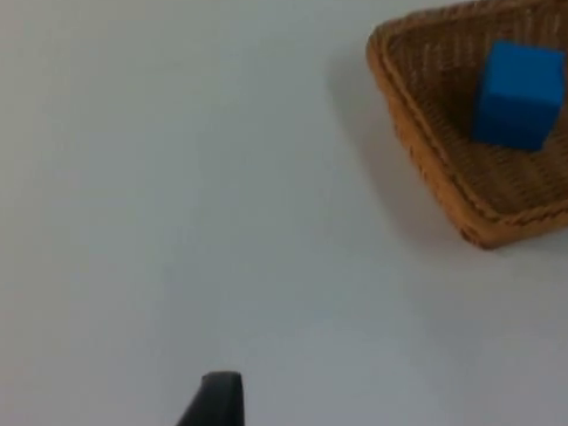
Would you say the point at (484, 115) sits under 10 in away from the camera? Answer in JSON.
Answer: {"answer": false}
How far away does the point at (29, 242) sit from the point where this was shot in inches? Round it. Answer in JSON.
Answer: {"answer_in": 19}
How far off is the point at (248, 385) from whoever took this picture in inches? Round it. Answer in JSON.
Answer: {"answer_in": 17}
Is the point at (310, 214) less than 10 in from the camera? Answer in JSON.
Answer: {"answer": false}
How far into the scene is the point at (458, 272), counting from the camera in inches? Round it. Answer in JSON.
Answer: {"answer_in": 19}
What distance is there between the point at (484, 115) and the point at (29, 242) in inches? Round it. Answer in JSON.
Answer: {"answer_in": 13}
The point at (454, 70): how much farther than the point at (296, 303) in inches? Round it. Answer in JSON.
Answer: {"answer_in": 3}
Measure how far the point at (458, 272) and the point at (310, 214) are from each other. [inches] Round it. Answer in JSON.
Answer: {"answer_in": 4}
